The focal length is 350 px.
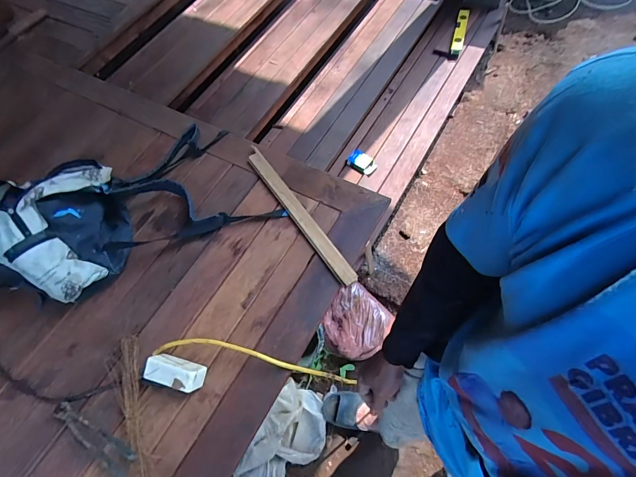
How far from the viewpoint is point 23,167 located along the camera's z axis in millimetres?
1006

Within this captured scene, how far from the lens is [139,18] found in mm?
1275

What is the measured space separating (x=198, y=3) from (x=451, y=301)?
1.543m

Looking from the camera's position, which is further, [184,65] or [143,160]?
[184,65]

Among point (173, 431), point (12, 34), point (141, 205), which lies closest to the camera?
point (173, 431)

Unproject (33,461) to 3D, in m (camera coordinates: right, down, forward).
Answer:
(-0.541, 0.423, 0.669)

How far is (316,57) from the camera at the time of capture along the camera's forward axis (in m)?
1.499

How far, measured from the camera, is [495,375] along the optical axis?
306mm

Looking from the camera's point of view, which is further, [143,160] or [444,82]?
[444,82]

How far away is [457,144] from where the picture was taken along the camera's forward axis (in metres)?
1.566

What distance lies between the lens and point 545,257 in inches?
8.86

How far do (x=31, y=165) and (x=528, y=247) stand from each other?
48.94 inches

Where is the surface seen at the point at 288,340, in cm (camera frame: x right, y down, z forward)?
(-5.9, 20.7, 71.7)

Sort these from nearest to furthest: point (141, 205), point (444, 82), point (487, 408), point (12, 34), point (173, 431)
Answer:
point (487, 408)
point (173, 431)
point (141, 205)
point (12, 34)
point (444, 82)

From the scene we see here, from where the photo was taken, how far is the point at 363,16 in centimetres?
162.3

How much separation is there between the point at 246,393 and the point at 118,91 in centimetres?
96.4

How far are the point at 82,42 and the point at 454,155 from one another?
1.479 m

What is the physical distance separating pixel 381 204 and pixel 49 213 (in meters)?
0.721

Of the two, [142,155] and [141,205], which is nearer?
[141,205]

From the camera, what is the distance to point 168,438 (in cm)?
65.5

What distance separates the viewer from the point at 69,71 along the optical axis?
1.120 meters

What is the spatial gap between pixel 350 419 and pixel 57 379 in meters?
0.839

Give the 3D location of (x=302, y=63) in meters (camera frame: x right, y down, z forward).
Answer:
(-0.062, -0.715, 1.437)
